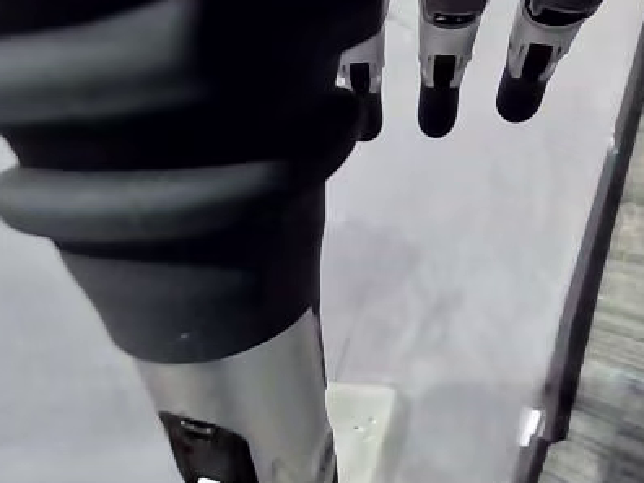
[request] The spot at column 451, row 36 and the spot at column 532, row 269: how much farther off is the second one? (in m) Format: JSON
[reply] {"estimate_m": 0.358}
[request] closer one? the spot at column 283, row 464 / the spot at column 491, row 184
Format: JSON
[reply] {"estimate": "spot at column 283, row 464"}
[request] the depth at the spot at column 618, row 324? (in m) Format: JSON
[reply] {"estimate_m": 0.554}
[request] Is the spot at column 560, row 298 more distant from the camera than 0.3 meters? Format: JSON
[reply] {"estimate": true}
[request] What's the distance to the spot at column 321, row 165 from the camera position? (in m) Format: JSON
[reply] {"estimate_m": 0.059}
